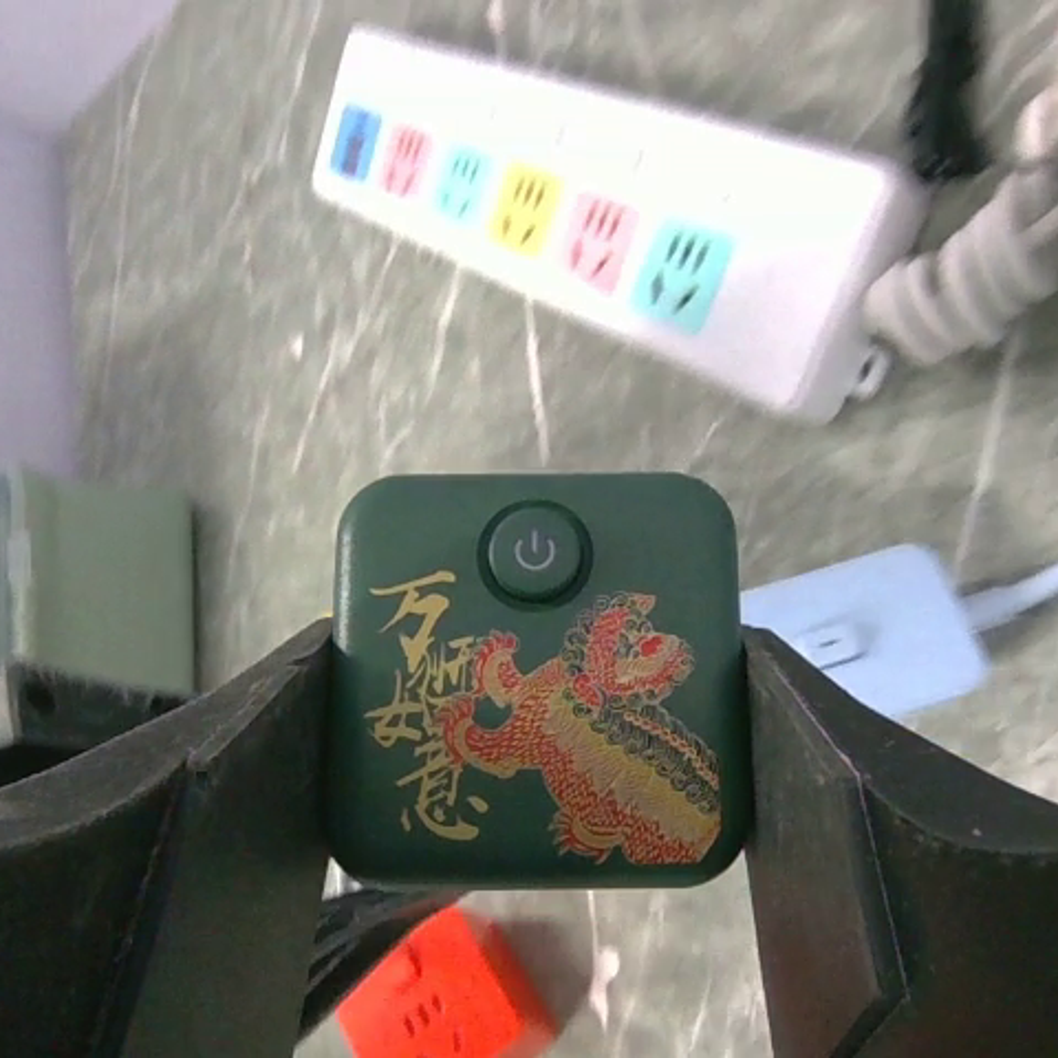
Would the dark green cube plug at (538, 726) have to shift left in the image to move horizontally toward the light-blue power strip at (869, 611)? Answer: no
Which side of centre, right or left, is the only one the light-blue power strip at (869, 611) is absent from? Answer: left
